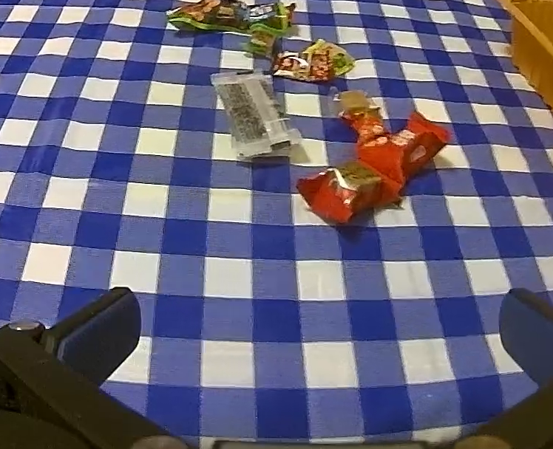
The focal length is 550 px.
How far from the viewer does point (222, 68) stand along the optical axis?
44.3 cm

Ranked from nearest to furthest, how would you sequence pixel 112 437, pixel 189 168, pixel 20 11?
pixel 112 437, pixel 189 168, pixel 20 11

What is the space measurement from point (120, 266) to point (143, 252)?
0.016 meters

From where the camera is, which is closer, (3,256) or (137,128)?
(3,256)

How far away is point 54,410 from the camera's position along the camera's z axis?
0.072 metres

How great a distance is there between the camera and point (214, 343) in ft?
0.952

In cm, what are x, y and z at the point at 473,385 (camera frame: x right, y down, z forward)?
(10.6, 9.2, 28.3)

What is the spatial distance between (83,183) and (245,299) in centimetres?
13.4

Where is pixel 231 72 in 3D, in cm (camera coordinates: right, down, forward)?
(-3.9, -12.5, 44.3)

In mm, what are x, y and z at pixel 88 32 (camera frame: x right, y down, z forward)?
(-172, -167, 454)

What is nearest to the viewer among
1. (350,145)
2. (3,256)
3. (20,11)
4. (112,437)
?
(112,437)

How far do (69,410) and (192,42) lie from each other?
43.4 cm

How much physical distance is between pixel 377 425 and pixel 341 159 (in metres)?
0.195

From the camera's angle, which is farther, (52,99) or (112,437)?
(52,99)

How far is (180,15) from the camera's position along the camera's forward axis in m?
0.463

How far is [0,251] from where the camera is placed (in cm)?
30.5

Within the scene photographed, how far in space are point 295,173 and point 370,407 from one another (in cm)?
16.9

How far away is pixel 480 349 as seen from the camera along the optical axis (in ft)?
0.979

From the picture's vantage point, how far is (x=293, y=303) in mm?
310

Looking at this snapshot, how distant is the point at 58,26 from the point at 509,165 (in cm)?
41.1

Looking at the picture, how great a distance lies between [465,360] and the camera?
29.3 cm

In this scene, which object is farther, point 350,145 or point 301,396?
point 350,145

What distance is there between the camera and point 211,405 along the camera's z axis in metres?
0.268
